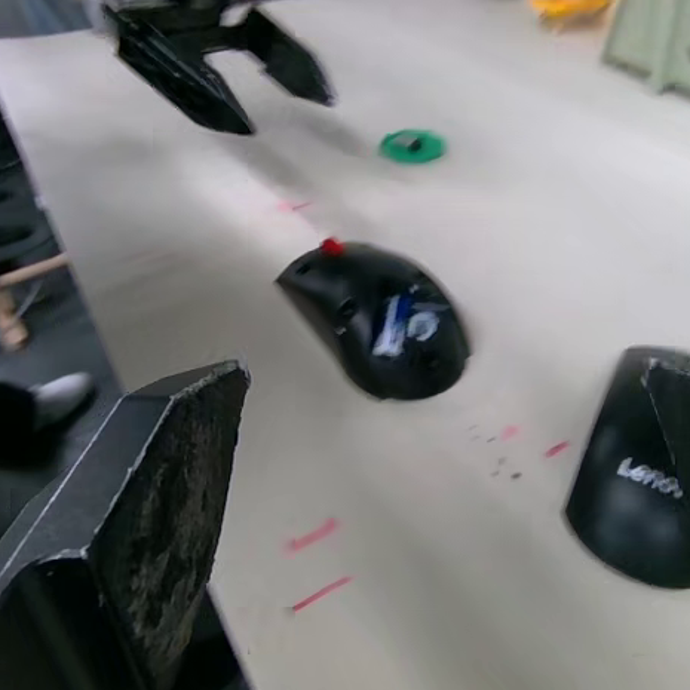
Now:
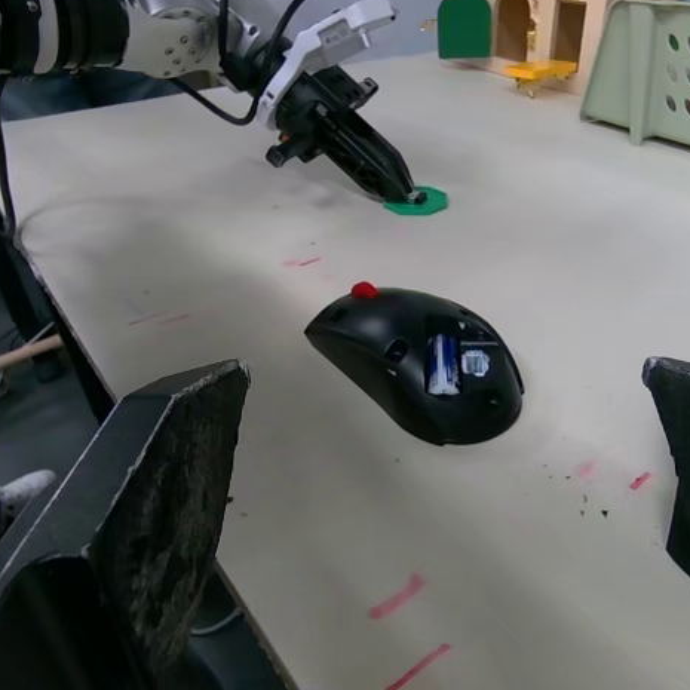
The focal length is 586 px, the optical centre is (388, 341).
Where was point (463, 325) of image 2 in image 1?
[413, 289]
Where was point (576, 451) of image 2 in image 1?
[504, 416]
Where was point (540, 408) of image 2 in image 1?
[483, 371]
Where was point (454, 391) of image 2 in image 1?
[396, 352]
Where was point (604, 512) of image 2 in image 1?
[516, 475]
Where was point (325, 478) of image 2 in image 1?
[272, 422]
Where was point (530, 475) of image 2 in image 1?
[456, 435]
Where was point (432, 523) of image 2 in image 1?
[358, 470]
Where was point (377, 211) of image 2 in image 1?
[372, 157]
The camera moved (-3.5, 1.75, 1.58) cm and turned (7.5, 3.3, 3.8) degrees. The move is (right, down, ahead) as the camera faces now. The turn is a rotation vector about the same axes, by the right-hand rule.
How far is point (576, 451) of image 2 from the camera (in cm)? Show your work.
Match in image 1: (504, 416)
Lens distortion: small
Without the rotation = (504, 416) rotated by (-7.5, -3.3, -3.8) degrees = (479, 488)
Shift in x = 479 − 576 = -97 px
Pixels from centre = 479 − 388 = 91 px
Depth = (focal length × move right − pixels from centre × move ahead) / shift = (586 × (-3.5) − 91 × 1.58) / (-97) = (-2051 − 143.78) / (-97) = -2194.78 / (-97) = 22.6 cm
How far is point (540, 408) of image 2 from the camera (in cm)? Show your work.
Match in image 1: (483, 371)
Lens distortion: small
Without the rotation = (483, 371) rotated by (-7.5, -3.3, -3.8) degrees = (454, 443)
Shift in x = 454 − 540 = -86 px
Pixels from centre = 454 − 388 = 66 px
Depth = (focal length × move right − pixels from centre × move ahead) / shift = (586 × (-3.5) − 66 × 1.58) / (-86) = (-2051 − 104.28) / (-86) = -2155.28 / (-86) = 25.1 cm
